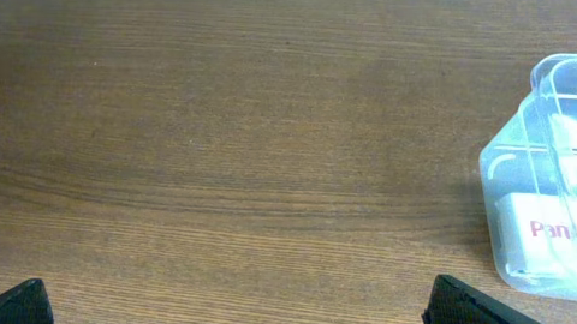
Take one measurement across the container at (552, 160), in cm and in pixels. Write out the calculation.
Real size ≈ 15.6 cm
Edges: (552, 55), (552, 295)
Size in the image = 295 − 55 = 240 px
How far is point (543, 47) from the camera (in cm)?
35.8
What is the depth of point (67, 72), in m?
0.377
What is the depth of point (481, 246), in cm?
28.0
